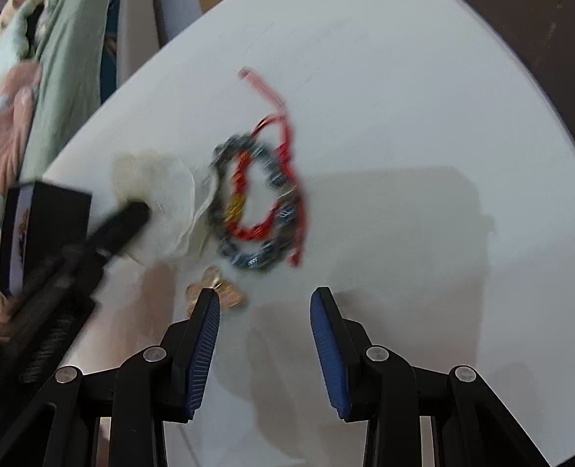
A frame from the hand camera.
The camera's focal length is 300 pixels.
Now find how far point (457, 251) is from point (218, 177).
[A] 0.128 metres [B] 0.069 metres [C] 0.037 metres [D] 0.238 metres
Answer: A
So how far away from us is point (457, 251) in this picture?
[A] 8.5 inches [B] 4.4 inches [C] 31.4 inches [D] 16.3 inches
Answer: B
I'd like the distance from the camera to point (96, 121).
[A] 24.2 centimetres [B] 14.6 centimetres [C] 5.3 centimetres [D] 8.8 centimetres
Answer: A
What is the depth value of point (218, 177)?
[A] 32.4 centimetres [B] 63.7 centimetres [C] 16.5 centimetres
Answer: C
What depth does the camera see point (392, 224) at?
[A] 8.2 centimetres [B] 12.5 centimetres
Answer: B
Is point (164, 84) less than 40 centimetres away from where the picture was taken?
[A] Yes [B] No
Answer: A
